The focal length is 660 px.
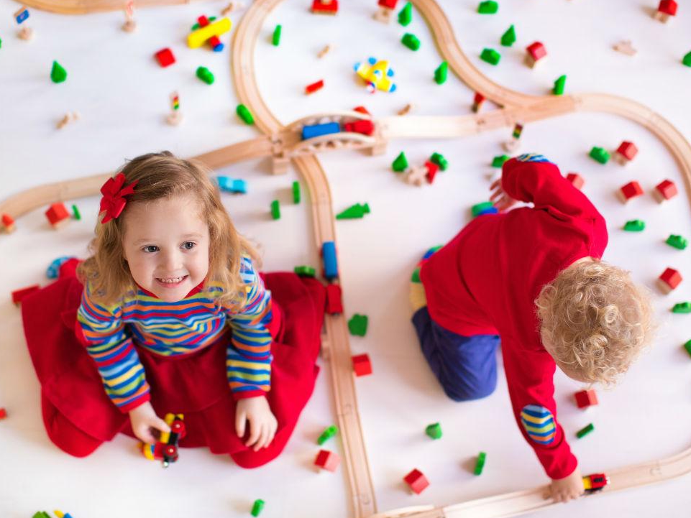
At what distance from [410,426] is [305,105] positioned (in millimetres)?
686

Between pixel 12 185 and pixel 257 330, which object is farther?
pixel 12 185

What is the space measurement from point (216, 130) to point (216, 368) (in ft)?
1.68

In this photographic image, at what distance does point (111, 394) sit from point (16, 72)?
0.74 meters

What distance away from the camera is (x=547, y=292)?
0.83 metres

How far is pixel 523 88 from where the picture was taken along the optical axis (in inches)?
56.9

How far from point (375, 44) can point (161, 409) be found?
0.89 metres

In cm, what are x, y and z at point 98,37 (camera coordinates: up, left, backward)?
(47, 53, -142)

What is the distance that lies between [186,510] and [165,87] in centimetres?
84

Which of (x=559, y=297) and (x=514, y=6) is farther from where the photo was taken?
(x=514, y=6)

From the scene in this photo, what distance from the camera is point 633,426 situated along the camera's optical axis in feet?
4.00

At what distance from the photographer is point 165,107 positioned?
4.51 ft

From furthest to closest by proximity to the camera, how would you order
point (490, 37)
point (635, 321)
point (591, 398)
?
1. point (490, 37)
2. point (591, 398)
3. point (635, 321)

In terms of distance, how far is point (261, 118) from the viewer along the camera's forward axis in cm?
137

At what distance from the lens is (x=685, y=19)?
1530mm

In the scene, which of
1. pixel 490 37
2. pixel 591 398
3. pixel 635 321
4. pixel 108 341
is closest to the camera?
pixel 635 321

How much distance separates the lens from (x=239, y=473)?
1.15 metres

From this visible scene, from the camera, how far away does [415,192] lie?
135 cm

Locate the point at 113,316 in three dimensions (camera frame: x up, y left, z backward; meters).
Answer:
(-0.08, 0.34, -0.97)

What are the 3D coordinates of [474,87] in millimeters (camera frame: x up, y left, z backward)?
(370, -278, -1435)

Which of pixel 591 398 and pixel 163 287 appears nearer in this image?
pixel 163 287

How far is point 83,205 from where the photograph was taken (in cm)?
129

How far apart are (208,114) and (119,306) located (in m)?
0.57
